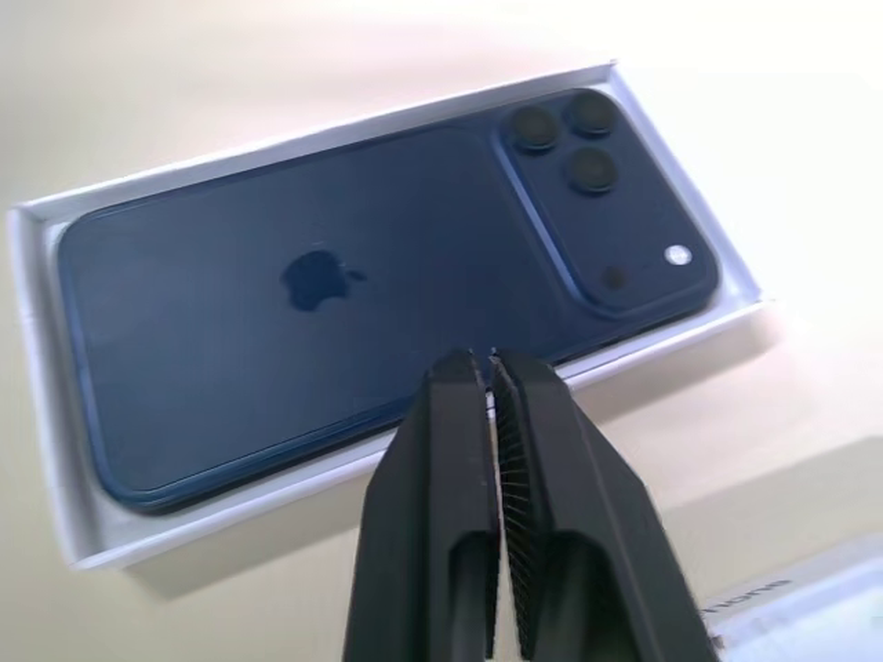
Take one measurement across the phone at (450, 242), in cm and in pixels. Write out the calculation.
Physical size ≈ 16.1 cm
Endpoints: (79, 380), (656, 166)
Size in the image = sqrt((656 - 79)^2 + (380 - 166)^2) = 615 px
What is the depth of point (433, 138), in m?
0.16
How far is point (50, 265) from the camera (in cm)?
13.7
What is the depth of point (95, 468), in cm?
11.8
